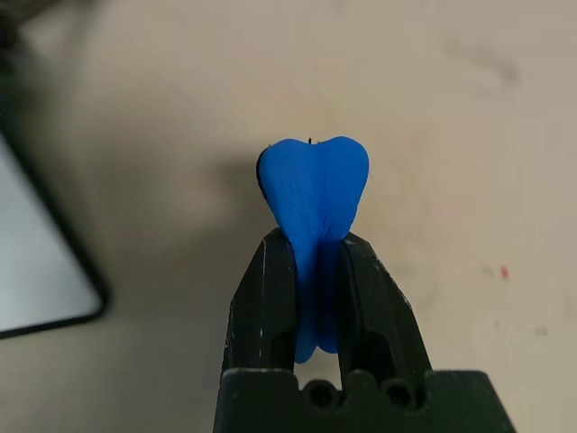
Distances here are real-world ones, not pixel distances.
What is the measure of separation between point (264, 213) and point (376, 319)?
0.080m

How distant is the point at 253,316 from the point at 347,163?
5.7cm

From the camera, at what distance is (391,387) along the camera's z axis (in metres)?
0.064

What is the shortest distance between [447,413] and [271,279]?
0.049 meters

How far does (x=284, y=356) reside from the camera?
0.080 metres

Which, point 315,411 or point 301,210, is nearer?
point 315,411

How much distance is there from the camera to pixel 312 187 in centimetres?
11.0

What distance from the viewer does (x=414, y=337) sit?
0.259ft

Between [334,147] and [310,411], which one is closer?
[310,411]

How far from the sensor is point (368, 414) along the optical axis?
60 millimetres

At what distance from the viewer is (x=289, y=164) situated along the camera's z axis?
10.9cm

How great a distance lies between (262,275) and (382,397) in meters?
0.044

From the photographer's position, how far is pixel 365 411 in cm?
6.0

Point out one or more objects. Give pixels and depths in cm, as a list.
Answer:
- blue eraser [315,194]: 11.0 cm

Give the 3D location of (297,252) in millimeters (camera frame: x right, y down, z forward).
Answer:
(4, 11, 107)

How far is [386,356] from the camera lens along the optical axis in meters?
0.076

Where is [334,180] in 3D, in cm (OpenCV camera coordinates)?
(1.6, -1.1, 11.3)

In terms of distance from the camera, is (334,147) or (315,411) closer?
(315,411)
